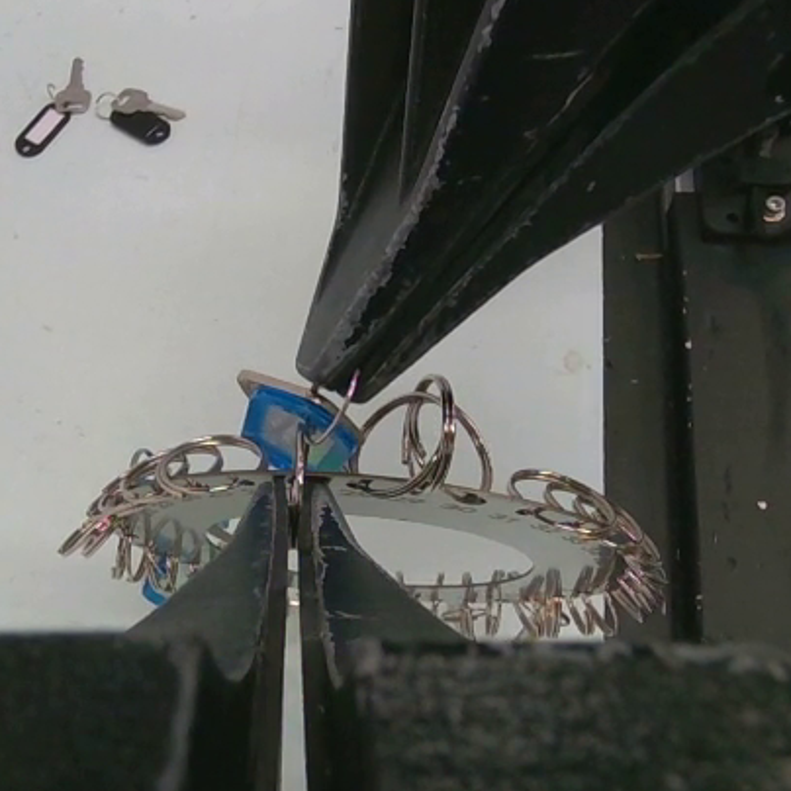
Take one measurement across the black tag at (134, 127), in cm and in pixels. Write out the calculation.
Physical size: about 3.7 cm
Endpoints: (115, 126), (168, 129)
Apparent size = sqrt((168 - 115)^2 + (129 - 126)^2) = 53 px
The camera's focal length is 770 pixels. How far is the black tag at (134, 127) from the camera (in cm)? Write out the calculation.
Distance = focal length * physical size / apparent size = 770 * 3.7 / 53 = 53.8 cm
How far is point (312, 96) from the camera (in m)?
0.510
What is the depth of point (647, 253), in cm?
43.7
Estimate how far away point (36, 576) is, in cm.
40.5
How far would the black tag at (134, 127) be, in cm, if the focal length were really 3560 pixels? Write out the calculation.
Distance = focal length * physical size / apparent size = 3560 * 3.7 / 53 = 248.5 cm
